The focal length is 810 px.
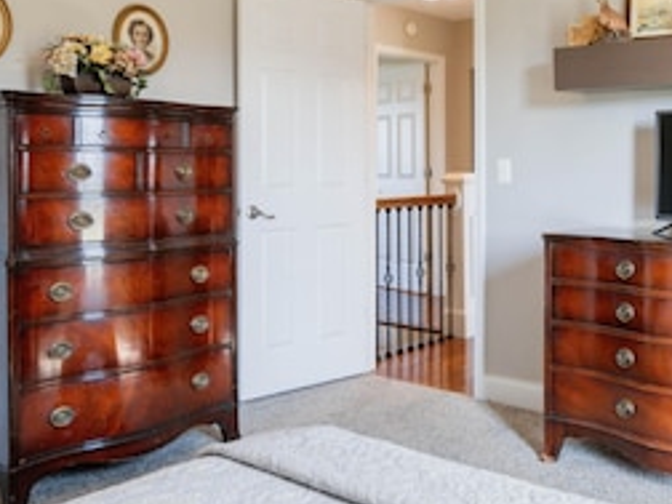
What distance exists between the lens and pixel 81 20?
358 centimetres

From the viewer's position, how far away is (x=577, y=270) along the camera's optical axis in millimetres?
3033

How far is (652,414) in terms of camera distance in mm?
2834

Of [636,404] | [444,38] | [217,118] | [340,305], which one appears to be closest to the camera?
[636,404]

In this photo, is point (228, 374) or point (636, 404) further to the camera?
point (228, 374)

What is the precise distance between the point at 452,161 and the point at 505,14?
292 centimetres

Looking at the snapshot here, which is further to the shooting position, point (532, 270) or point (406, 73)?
point (406, 73)

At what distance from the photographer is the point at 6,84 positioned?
340 cm

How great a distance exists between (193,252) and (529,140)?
64.7 inches

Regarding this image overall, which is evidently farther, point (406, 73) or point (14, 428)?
point (406, 73)

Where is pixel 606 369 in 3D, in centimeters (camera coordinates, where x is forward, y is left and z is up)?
(298, -104, -45)

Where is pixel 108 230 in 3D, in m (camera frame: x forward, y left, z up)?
(3.09, 0.81, 0.09)

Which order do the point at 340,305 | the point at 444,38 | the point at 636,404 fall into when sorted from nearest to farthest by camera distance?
the point at 636,404 < the point at 340,305 < the point at 444,38

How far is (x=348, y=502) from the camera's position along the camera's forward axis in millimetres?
1413

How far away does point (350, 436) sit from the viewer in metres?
1.71

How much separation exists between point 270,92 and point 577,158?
1.59 metres

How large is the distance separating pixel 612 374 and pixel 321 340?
183 centimetres

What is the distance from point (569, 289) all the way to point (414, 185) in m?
3.86

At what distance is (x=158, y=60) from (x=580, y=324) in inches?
88.2

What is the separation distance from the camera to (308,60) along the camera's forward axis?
4261mm

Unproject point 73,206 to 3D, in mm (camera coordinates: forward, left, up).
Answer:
(3006, 908, 168)

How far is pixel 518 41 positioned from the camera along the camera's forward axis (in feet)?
12.4

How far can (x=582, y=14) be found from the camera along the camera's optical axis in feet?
11.6
